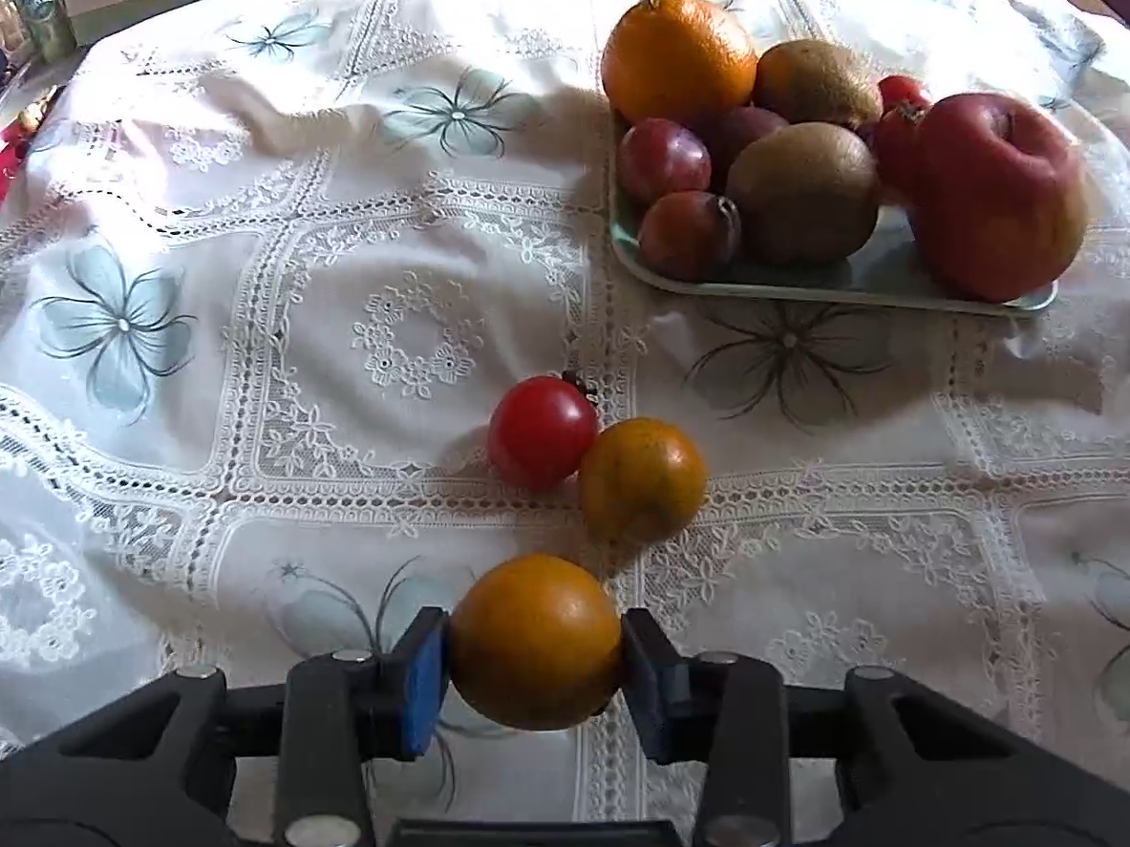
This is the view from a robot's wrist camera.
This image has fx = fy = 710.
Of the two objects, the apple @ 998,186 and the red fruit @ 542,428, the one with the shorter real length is the red fruit.
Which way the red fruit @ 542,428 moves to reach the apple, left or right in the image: right.
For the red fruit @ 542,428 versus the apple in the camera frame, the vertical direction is down.
